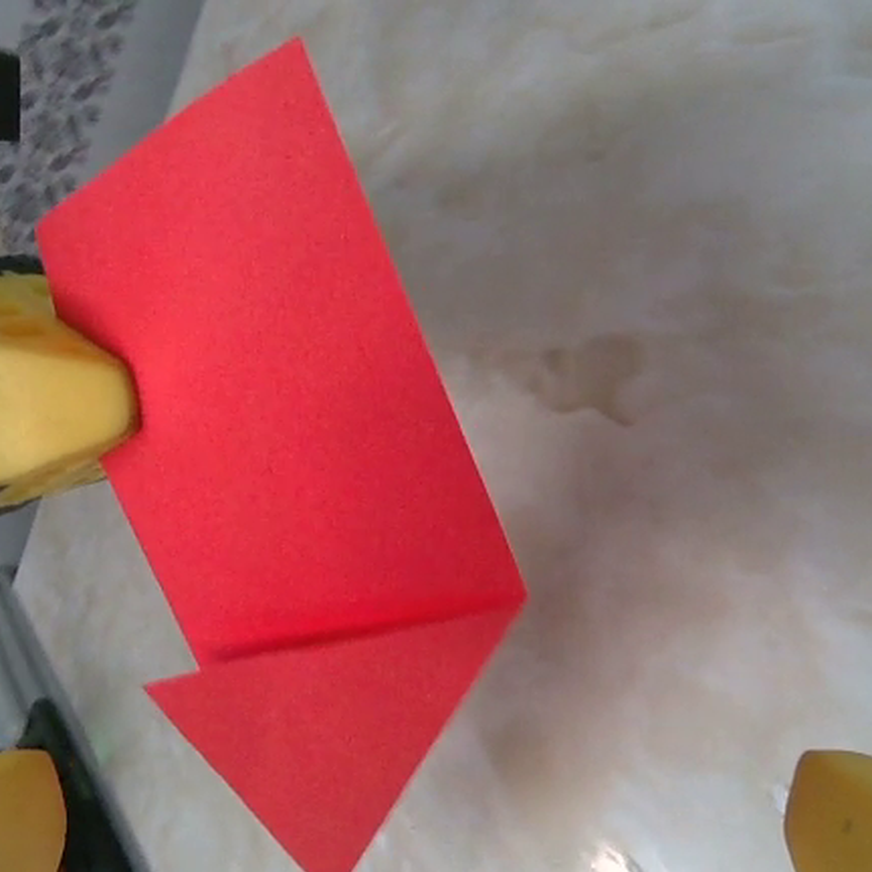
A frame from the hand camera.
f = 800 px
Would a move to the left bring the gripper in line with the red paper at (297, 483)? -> Yep
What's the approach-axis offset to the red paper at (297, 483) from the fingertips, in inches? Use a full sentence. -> The forward offset of the red paper at (297, 483) from the gripper's fingertips along the gripper's pointing direction is 2.7 in.
